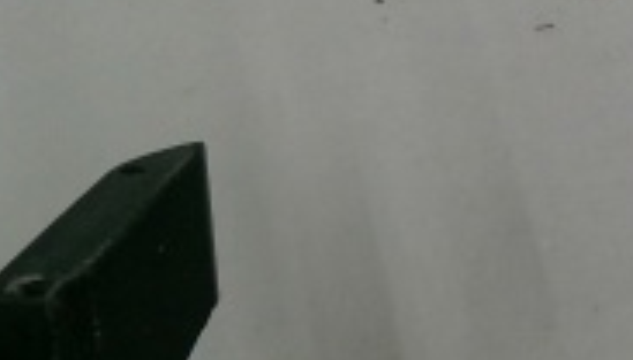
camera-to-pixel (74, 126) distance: 18.1 cm.
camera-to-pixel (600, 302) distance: 16.0 cm.
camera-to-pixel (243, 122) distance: 17.8 cm.
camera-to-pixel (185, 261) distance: 9.2 cm.
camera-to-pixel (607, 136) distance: 17.0 cm.
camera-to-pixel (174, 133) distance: 17.9 cm.
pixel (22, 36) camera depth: 18.9 cm.
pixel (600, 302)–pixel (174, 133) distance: 10.3 cm.
